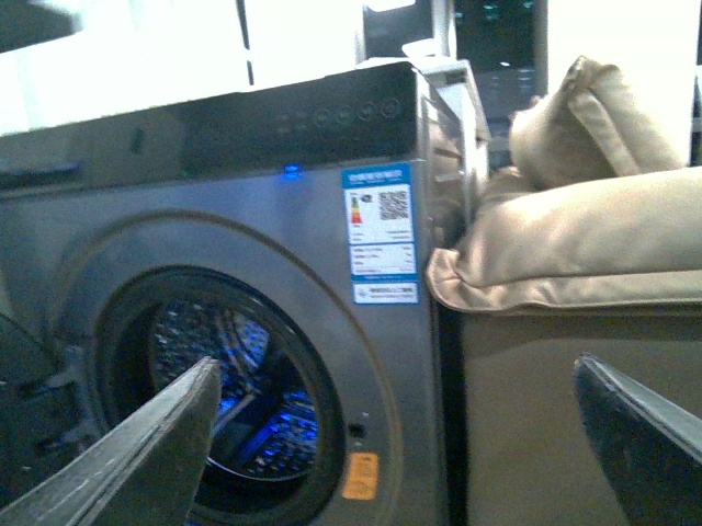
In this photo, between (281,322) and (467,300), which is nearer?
(467,300)

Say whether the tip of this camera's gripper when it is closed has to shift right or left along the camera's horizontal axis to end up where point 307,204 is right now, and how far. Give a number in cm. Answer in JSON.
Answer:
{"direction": "left", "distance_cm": 4.9}

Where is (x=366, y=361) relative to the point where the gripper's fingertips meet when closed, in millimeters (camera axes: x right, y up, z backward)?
(7, -69, -330)

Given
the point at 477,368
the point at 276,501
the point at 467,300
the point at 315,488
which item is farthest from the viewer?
the point at 276,501

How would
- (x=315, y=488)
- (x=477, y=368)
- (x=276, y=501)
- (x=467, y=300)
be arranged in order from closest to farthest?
(x=467, y=300)
(x=477, y=368)
(x=315, y=488)
(x=276, y=501)

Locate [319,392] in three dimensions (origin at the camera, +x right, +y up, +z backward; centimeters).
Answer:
(-3.4, -13.2, -46.3)

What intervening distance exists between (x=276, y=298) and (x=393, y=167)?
177 mm

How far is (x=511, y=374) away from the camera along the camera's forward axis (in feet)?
1.347

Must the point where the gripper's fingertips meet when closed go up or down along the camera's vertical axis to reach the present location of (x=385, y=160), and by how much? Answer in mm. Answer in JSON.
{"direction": "up", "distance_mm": 116}

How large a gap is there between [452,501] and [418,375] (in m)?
0.161

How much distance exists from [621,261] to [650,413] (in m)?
0.326

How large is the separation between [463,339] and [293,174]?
0.741 feet

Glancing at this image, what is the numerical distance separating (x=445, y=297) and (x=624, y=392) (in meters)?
0.291

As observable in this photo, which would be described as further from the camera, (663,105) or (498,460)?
(663,105)

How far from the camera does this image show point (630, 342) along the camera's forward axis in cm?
36.9

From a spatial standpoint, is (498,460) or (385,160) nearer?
(385,160)

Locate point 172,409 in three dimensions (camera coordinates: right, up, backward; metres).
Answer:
(-0.032, -0.025, -0.077)

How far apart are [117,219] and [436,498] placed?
1.487 ft

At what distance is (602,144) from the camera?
1.886 feet

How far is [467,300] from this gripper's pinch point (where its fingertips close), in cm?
28.8

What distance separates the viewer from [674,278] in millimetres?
334

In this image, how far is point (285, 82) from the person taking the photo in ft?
1.299

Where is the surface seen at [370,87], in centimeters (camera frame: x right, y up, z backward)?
(1.6, 15.5, -37.1)

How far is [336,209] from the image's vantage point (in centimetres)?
40.1

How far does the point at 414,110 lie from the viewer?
1.196 ft

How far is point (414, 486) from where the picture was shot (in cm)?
44.7

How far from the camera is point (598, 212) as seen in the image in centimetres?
37.7
